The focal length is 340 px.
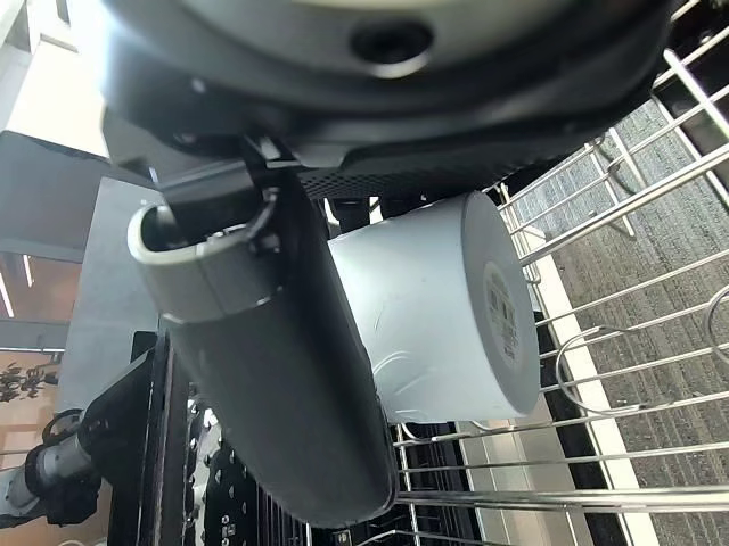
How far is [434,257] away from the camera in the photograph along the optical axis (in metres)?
0.101

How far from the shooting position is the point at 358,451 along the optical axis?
0.279 ft

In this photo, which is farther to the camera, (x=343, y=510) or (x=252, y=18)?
(x=343, y=510)

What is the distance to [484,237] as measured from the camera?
0.109 metres

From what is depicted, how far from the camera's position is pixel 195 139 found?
0.172 ft

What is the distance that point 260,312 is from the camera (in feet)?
0.198

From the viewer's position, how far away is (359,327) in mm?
109

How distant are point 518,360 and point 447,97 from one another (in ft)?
0.292

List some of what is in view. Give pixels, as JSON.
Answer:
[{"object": "white cup", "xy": [440, 307]}]

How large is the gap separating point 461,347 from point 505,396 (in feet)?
0.076

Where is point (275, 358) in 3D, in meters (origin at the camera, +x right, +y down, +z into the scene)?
(-0.017, 0.014, 0.066)

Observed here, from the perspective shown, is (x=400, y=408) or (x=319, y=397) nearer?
(x=319, y=397)

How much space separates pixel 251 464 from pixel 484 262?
0.084 m

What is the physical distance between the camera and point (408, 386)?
10.9 cm

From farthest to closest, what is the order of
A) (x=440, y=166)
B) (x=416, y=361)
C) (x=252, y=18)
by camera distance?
(x=416, y=361) > (x=440, y=166) > (x=252, y=18)

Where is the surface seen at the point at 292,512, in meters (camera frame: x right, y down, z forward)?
(-0.018, 0.059, 0.089)

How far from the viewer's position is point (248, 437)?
76 mm

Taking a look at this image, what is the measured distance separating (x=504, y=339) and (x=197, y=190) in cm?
9.0
